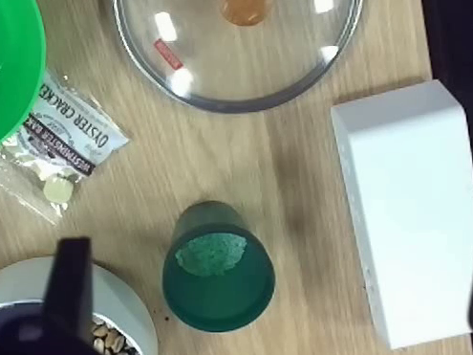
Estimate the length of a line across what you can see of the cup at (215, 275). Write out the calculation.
Actual span ~ 8.8 cm
Opposite edges: (176, 225), (250, 320)
Span in pixels = sqrt((250 - 176)**2 + (320 - 225)**2) = 120 px
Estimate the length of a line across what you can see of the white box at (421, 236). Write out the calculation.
Actual span ~ 18.8 cm
Opposite edges: (393, 91), (441, 338)
Span in pixels = sqrt((441 - 393)**2 + (338 - 91)**2) = 252 px
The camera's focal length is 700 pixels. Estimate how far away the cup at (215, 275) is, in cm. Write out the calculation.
Distance from the camera = focal length * actual span / span in pixels = 700 * 8.8 / 120 = 51.3 cm
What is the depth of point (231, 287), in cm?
53.8
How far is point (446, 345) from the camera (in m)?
0.60
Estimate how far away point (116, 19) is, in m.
0.49
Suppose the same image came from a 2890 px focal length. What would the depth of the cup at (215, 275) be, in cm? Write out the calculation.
Distance from the camera = focal length * actual span / span in pixels = 2890 * 8.8 / 120 = 211.9 cm
